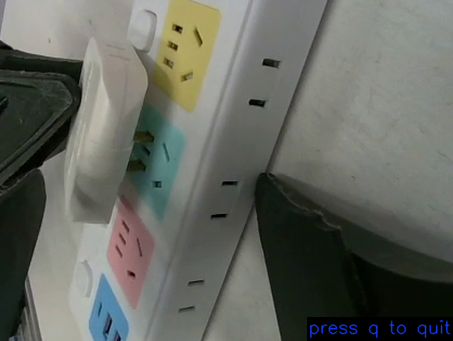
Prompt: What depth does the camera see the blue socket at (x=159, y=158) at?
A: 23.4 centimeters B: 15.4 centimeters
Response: B

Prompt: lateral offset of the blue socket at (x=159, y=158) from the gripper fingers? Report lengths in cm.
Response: right by 0.3 centimeters

